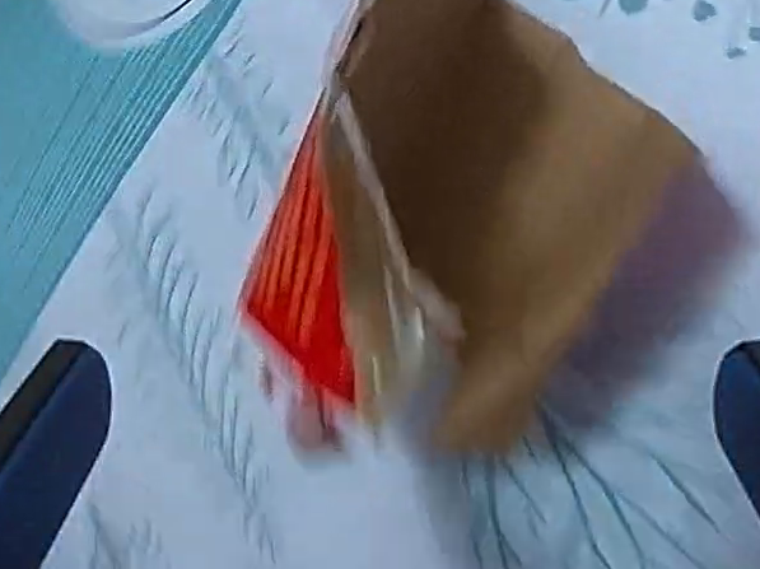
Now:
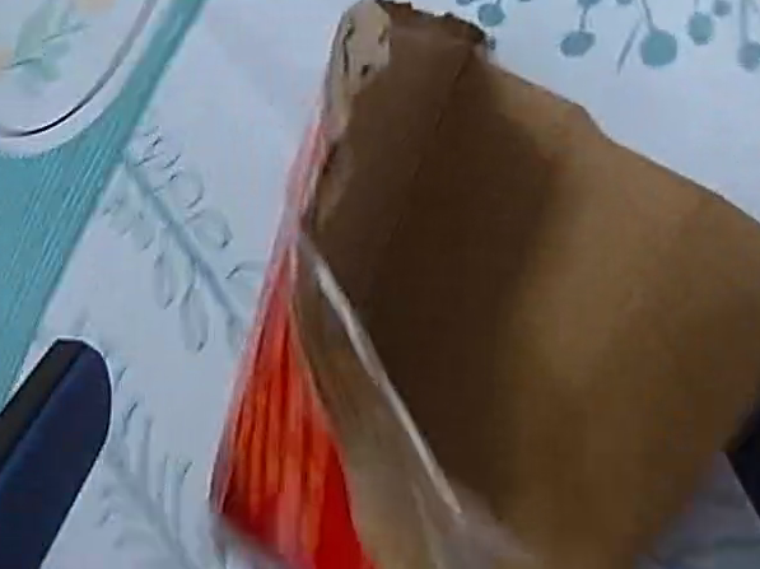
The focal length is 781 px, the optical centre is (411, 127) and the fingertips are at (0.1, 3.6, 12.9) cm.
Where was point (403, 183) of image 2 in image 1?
[421, 65]
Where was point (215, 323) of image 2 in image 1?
[264, 196]
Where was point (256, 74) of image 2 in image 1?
out of view
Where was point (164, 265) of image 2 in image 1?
[229, 147]
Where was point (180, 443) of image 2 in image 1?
[216, 299]
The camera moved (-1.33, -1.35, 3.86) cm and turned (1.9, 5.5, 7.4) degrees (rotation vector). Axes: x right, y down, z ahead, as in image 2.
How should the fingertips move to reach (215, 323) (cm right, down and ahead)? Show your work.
In image 1: (264, 196)
Lens distortion: too large to triangulate
Depth by eye ~ 18.4 cm
Right of the camera ~ -4.8 cm
Down from the camera ~ 4.9 cm
Offset = (right, down, depth) - fingertips = (-4.8, 4.9, 18.4) - (0.1, 3.6, 12.9) = (-4.9, 1.3, 5.5) cm
If I closed now, would that point be between the fingertips? no
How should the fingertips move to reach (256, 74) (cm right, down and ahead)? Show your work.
In image 1: out of view, so can't triangulate
Depth by eye ~ 17.7 cm
Right of the camera = (x - centre x) * depth / focal length = (256 - 411) * 17.7 / 781 = -3.5 cm
Down from the camera = (y - centre y) * depth / focal length = (74 - 127) * 17.7 / 781 = -1.2 cm
Offset = (right, down, depth) - fingertips = (-3.5, -1.2, 17.7) - (0.1, 3.6, 12.9) = (-3.6, -4.8, 4.8) cm
If I closed now, would that point be between the fingertips? no
